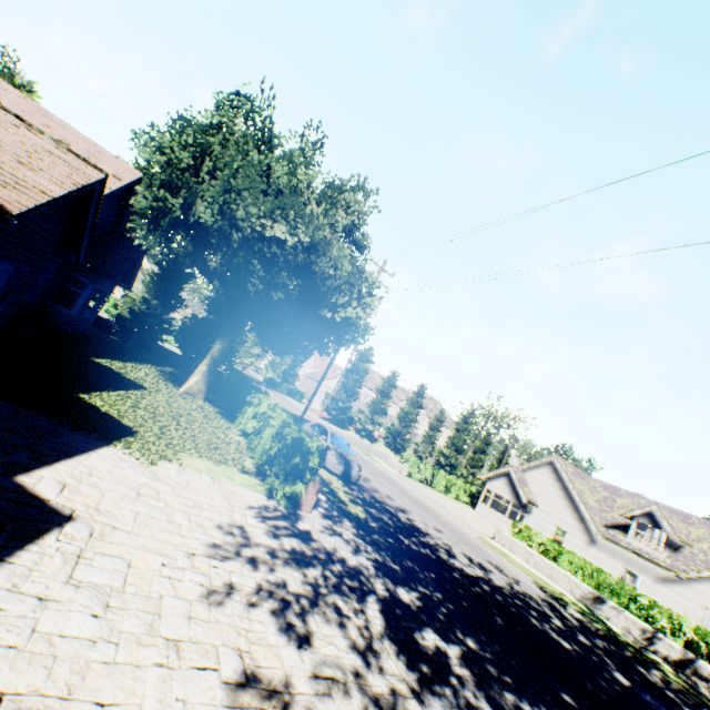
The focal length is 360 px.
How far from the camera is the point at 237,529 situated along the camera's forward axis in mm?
6641

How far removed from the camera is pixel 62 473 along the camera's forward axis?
5.53 meters

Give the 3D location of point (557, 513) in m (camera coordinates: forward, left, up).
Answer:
(28.81, -16.43, -12.83)

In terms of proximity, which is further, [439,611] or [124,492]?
[439,611]

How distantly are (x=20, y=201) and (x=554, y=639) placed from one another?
641 inches

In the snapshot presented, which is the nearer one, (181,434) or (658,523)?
(181,434)

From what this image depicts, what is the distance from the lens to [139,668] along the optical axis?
3211 mm

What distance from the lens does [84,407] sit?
847cm

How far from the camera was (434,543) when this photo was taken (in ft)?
43.8

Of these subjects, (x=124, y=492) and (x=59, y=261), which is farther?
(x=59, y=261)

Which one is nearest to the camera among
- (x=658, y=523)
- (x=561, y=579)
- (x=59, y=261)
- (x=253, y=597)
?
(x=253, y=597)

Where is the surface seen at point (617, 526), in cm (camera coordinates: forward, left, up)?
(2611, -1930, -1261)

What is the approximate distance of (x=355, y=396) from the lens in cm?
4897

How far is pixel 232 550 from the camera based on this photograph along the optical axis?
5855 millimetres

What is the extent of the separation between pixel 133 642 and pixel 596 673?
11056 mm

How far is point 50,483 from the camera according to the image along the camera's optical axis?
16.9 feet

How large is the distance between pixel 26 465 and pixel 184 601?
327 cm

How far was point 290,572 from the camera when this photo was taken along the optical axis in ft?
20.0

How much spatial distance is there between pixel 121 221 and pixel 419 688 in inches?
822

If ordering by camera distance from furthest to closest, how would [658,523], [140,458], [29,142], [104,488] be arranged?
[658,523] → [29,142] → [140,458] → [104,488]

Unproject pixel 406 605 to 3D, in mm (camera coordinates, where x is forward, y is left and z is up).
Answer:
(7043, -1023, -4963)

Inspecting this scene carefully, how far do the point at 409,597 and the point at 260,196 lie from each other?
43.9ft

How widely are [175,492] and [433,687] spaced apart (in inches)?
210
